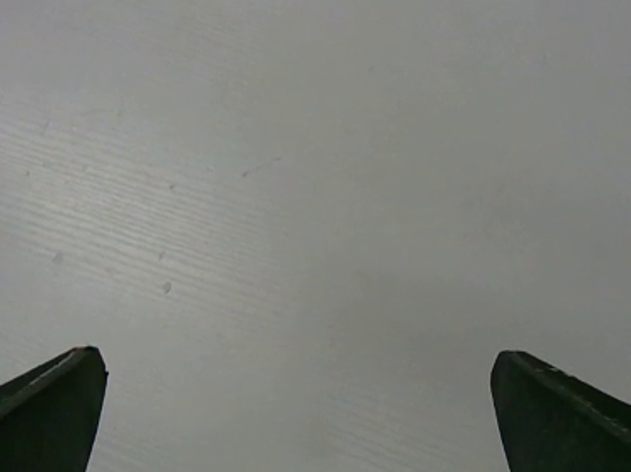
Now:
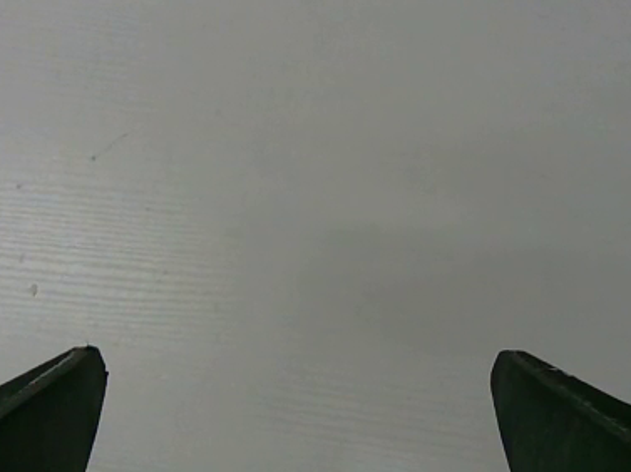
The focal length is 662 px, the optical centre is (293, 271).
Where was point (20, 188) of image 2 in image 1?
[173, 189]
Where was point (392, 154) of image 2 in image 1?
[527, 230]
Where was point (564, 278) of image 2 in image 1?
out of view
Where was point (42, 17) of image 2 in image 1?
[222, 31]
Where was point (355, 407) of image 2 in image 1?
[446, 468]
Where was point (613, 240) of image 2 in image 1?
out of view
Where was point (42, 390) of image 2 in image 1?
on the gripper
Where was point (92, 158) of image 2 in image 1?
[244, 174]
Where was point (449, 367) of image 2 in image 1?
hidden
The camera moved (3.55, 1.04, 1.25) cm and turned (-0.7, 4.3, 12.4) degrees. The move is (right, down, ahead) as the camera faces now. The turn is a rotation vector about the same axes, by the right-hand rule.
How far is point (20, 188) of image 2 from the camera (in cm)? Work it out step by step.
Same point in image 1: (173, 189)
Lens distortion: small
Corrected for the turn = (173, 189) rotated by (0.7, -4.3, -12.4) degrees = (105, 213)
Shift in x = 105 - 20 = 85 px
Pixels from centre = 105 - 293 = -188 px
Depth = (focal length * move right - pixels from centre * move ahead) / shift = (662 * 3.55 - (-188) * 1.25) / 85 = (2350.1 - (-235)) / 85 = 2585.1 / 85 = 30.4 cm
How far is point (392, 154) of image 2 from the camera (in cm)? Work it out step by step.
Same point in image 1: (527, 230)
Lens distortion: small
Corrected for the turn = (527, 230) rotated by (0.7, -4.3, -12.4) degrees = (458, 180)
Shift in x = 458 - 392 = 66 px
Pixels from centre = 458 - 293 = 165 px
Depth = (focal length * move right - pixels from centre * move ahead) / shift = (662 * 3.55 - 165 * 1.25) / 66 = (2350.1 - 206.25) / 66 = 2143.85 / 66 = 32.5 cm
